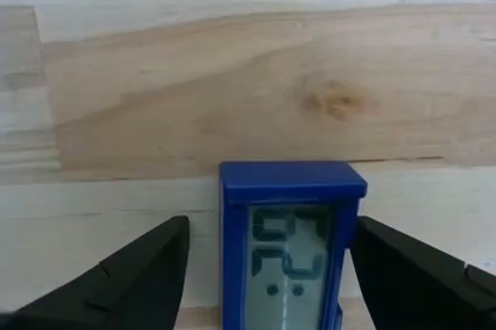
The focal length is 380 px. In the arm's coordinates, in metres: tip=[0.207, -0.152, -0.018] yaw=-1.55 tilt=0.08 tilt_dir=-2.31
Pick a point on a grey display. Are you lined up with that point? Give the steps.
Grey display: at (290, 269)
Going straight down, the gripper lands at: (272, 230)
Error right in the image ≈ 0.003 m
Error up in the image ≈ -0.003 m
Image right, in the arm's axes = (cos(yaw), sin(yaw)) = (cos(-1.55), sin(-1.55)) = (0.021, -1.000)
Image up, in the arm's axes = (-sin(yaw), cos(yaw)) = (1.000, 0.021)
Move = error right × image right + error up × image up = 0.003 × (0.021, -1.000) + (-0.003) × (1.000, 0.021) = (-0.003, -0.003) m
New position = tip + move = (0.207, -0.152) + (-0.003, -0.003) = (0.204, -0.155) m
Length of the move = √((-0.003)² + (-0.003)²) = 0.004 m
Lined up (within 0.02 m)? 0.004 < 0.02, so yes
